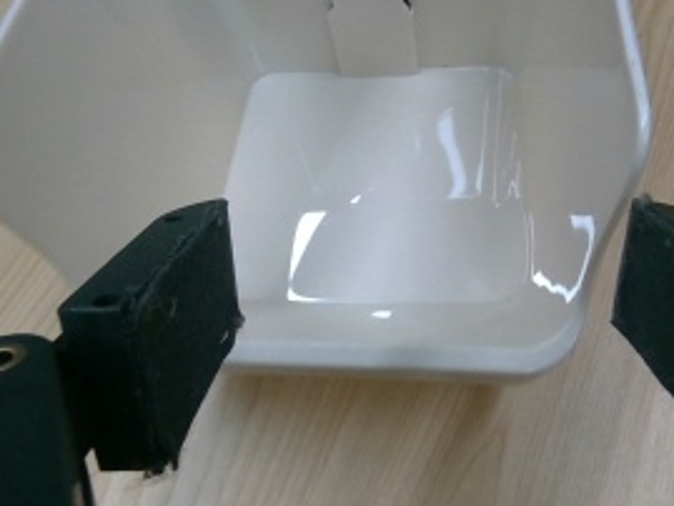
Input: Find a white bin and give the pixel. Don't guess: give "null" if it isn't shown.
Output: (412, 236)
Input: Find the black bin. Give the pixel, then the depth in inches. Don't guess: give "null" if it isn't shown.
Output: null
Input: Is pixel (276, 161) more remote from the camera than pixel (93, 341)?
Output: Yes.
